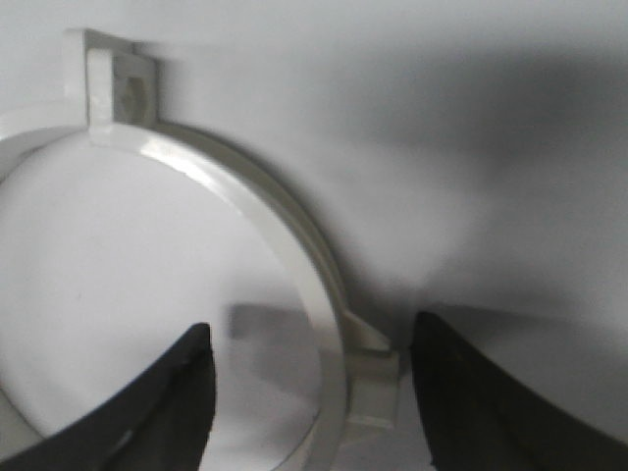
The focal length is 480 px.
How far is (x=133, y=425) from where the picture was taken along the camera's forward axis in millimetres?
72

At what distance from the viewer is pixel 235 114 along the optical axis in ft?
0.40

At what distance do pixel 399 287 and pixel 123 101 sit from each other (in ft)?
0.26

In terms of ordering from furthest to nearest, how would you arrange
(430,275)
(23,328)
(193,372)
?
(23,328)
(430,275)
(193,372)

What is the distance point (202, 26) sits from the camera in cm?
11.8

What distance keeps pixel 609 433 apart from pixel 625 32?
9.4cm

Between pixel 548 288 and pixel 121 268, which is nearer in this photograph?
pixel 548 288

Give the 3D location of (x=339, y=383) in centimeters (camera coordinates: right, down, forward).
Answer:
(0.6, 3.7, 11.1)

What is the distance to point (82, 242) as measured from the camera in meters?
0.14

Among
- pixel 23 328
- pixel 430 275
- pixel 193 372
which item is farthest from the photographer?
pixel 23 328

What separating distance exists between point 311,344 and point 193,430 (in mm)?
44

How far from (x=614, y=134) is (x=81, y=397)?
0.518ft

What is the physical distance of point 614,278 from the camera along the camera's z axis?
11.3 centimetres

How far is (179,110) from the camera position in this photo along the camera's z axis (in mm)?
123

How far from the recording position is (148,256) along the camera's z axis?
13.6 centimetres

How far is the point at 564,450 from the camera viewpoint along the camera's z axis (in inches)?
2.50

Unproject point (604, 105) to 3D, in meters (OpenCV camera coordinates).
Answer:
(0.064, -0.026, 0.106)

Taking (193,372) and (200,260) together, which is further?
(200,260)

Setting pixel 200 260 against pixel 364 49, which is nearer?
pixel 364 49

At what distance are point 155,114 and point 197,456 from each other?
0.257ft

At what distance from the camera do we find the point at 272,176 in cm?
12.2

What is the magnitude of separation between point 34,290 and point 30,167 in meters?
0.04

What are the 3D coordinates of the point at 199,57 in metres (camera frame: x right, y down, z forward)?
(-0.027, -0.041, 0.120)
